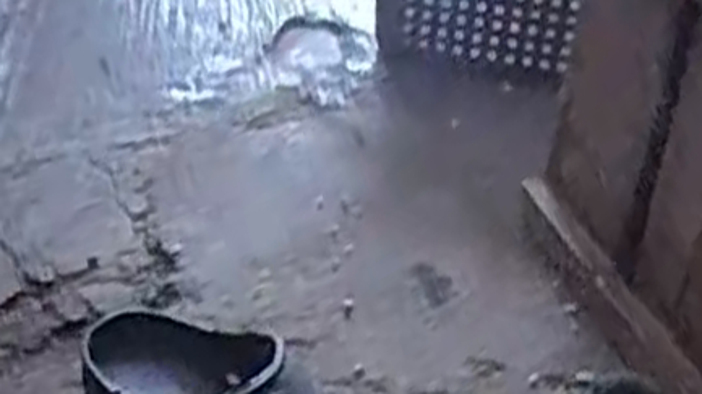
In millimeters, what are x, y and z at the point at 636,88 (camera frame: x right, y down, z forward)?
(194, -74, 828)

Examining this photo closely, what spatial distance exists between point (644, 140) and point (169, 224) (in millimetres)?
346

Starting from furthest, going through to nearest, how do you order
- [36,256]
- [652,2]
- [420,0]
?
[420,0] > [36,256] > [652,2]

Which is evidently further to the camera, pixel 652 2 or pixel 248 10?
pixel 248 10

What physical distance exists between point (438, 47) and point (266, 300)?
0.327 metres

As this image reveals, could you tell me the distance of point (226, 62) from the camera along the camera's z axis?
41.93 inches

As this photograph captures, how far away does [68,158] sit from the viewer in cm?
97.5

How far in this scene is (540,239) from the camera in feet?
2.860

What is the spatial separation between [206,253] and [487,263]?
0.664ft

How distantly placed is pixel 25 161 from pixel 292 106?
0.220m

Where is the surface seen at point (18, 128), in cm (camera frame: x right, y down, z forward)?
(-29.6, -6.1, 108.4)

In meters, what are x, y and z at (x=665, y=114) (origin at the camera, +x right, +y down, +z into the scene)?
(0.207, -0.055, 0.803)

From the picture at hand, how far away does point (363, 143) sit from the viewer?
3.274 feet

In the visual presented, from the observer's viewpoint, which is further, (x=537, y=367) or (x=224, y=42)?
(x=224, y=42)

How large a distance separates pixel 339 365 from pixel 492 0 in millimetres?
395

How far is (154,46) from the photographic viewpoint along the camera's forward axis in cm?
106.7

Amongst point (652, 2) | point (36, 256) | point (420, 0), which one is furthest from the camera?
point (420, 0)

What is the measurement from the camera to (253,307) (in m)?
0.826

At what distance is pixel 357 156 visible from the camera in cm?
98.0

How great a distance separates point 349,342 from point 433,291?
8.3cm

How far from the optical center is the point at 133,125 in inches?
39.41

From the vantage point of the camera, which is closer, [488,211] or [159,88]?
[488,211]

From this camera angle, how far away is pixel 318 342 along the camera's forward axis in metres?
0.805
